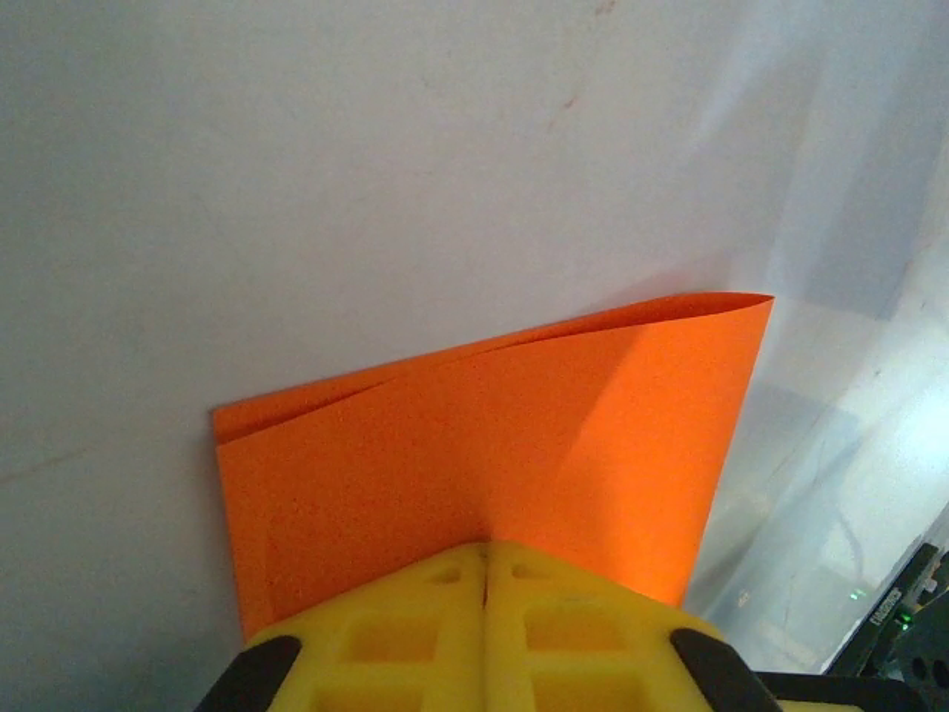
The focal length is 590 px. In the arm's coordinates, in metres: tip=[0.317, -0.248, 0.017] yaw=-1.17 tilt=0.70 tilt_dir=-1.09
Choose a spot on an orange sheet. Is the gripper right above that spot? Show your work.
Orange sheet: at (568, 438)
Where the gripper would land: (479, 567)
Offset right in the picture ≈ 0.018 m
Offset up in the picture ≈ 0.019 m
Picture right, in the arm's axes = (cos(yaw), sin(yaw)) = (cos(-1.17), sin(-1.17)) = (0.390, -0.921)
Picture up, in the arm's axes = (-sin(yaw), cos(yaw)) = (0.921, 0.390)
Move = offset right · picture right + offset up · picture up = 0.018 · (0.390, -0.921) + 0.019 · (0.921, 0.390) = (0.025, -0.009) m
New position = tip + move = (0.317, -0.248) + (0.025, -0.009) = (0.342, -0.257) m
Length of the move = √(0.025² + (-0.009)²) = 0.027 m
Lined up (within 0.02 m)? 0.027 ≥ 0.02, so no
